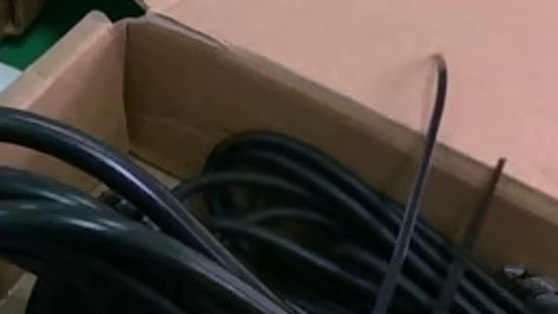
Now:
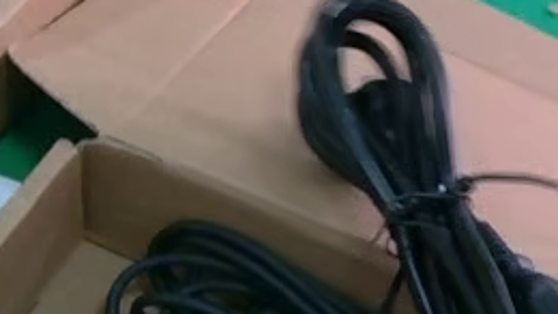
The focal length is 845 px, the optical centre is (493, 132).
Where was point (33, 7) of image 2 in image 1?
out of view
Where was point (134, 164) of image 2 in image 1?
[190, 51]
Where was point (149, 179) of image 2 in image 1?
[208, 72]
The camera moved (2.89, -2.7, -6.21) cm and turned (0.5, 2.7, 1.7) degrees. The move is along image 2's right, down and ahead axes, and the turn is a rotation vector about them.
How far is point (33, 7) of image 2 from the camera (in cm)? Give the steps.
Same point in image 1: out of view, so can't triangulate
Depth ≈ 29.0 cm
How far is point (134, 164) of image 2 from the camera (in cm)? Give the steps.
Same point in image 1: (190, 51)
Lens distortion: small
With the camera's turn undone = (190, 51) rotated by (-0.5, -2.7, -1.7) degrees = (142, 67)
Disparity in y = 67 − 164 = -97 px
Pixels from centre = 67 − 132 = -65 px
Depth = (focal length × move down − pixels from centre × move ahead) ÷ disparity = (845 × (-2.7) − (-65) × (-6.21)) ÷ (-97) = (-2281.5 − 403.65) ÷ (-97) = -2685.15 ÷ (-97) = 27.7 cm
